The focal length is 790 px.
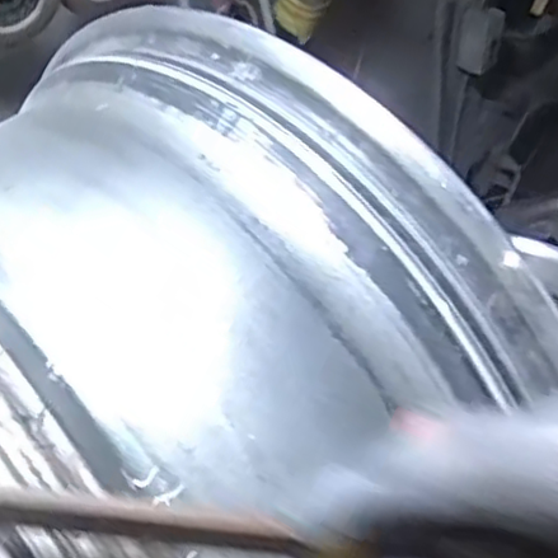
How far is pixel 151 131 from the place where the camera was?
36.0 cm

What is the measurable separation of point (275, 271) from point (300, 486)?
0.08m

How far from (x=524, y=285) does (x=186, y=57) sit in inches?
7.59

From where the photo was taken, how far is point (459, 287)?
1.098 ft

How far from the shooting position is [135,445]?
0.913ft

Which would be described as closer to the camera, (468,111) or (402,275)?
(402,275)

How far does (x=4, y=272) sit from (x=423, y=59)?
1.00 meters

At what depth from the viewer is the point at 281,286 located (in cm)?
32.1

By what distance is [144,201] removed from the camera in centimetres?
33.1

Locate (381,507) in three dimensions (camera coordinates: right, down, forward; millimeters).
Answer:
(27, 60, 215)

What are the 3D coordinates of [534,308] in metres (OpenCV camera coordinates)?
(0.102, 0.011, 0.331)

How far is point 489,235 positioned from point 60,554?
203 mm

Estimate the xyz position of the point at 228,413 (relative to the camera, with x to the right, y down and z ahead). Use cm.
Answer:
(-1.9, 4.9, 29.3)

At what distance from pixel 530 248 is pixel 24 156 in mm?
883

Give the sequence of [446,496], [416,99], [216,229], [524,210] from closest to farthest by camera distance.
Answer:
1. [446,496]
2. [216,229]
3. [416,99]
4. [524,210]

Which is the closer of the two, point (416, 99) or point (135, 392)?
point (135, 392)

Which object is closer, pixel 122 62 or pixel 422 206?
pixel 422 206

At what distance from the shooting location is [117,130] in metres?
0.36

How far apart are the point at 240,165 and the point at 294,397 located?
0.10 metres

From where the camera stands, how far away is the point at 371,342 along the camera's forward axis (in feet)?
1.06

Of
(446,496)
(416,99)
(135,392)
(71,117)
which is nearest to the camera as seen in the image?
(446,496)

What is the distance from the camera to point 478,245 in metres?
0.33

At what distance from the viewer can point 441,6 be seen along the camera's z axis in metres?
1.11
